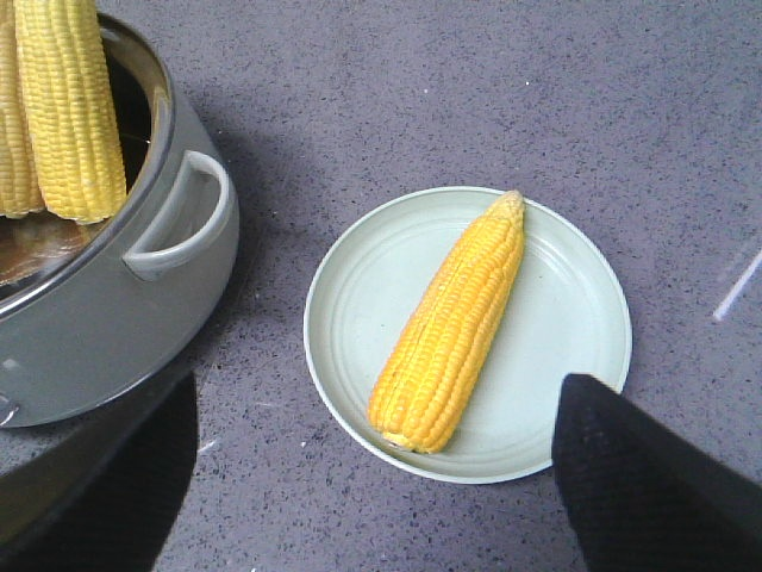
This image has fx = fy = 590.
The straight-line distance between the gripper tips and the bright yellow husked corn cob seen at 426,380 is 20.9 centimetres.
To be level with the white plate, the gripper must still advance 23.4 centimetres.
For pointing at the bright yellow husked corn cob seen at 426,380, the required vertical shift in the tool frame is down.
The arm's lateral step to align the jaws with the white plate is 11.8 centimetres to the right.
